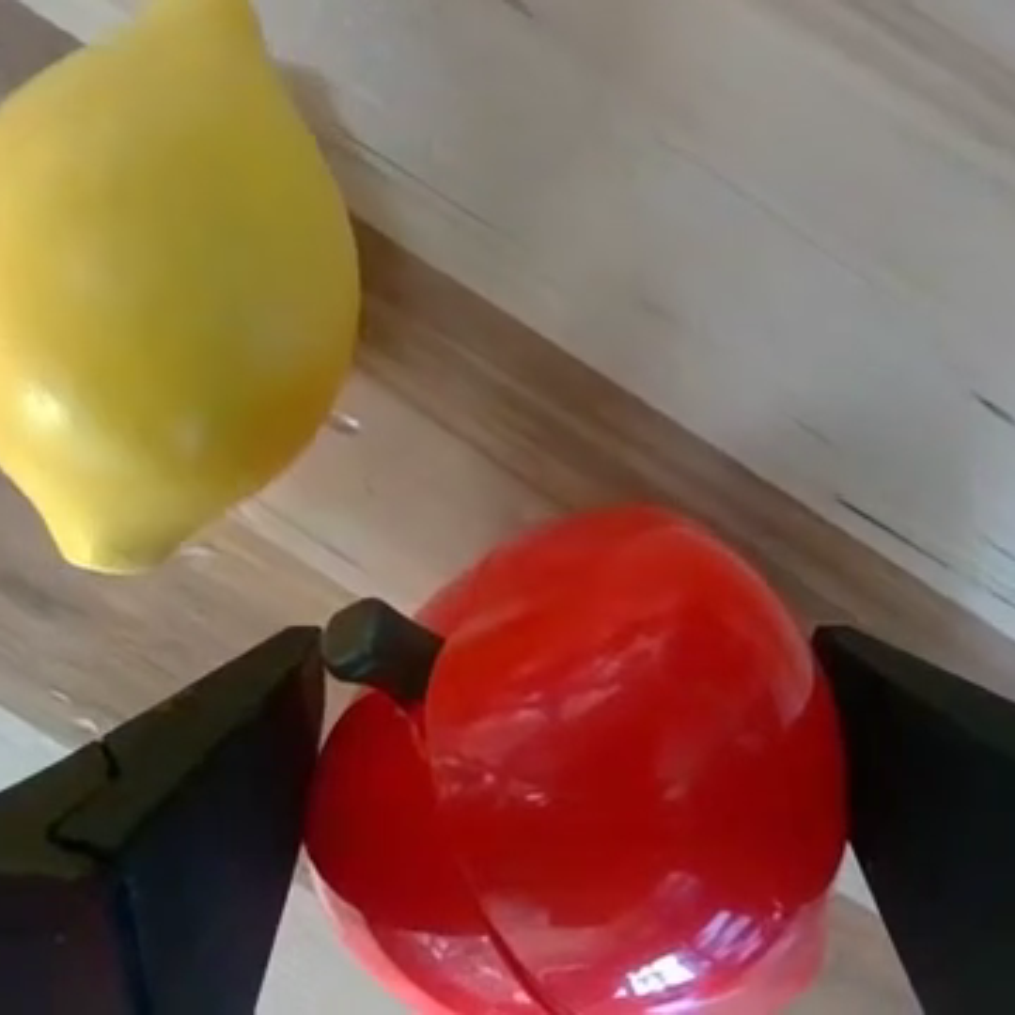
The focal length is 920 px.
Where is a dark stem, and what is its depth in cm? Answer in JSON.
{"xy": [384, 652], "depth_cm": 8.6}
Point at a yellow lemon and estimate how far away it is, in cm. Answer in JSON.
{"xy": [145, 283], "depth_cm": 8.2}
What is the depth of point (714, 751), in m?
0.081
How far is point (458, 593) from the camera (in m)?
0.095
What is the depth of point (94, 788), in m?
0.066
